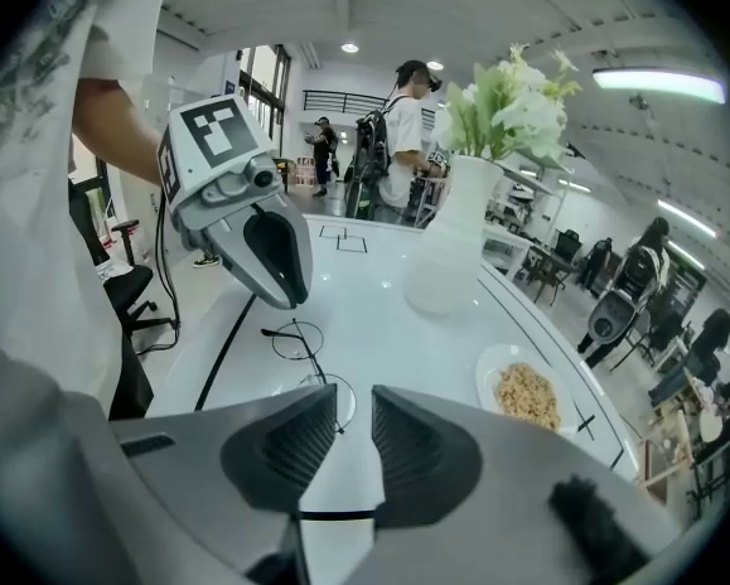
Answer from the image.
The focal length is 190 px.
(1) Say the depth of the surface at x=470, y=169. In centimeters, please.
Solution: It's about 16.9 centimeters away.
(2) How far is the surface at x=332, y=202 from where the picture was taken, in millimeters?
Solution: It's roughly 3509 millimeters from the lens.
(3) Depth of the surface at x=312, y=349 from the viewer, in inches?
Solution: Looks like 7.8 inches.
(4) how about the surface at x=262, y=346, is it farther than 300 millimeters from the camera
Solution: nope
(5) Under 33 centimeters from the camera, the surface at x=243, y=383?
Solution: yep
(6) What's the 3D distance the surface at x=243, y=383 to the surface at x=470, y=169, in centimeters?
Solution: About 31.8 centimeters, straight-line.
